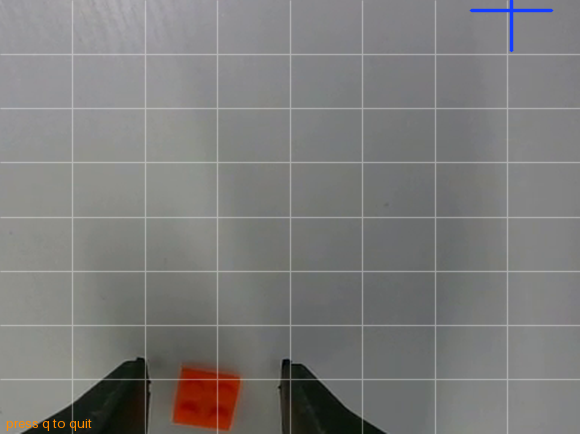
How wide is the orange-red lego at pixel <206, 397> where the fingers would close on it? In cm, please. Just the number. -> 1.7
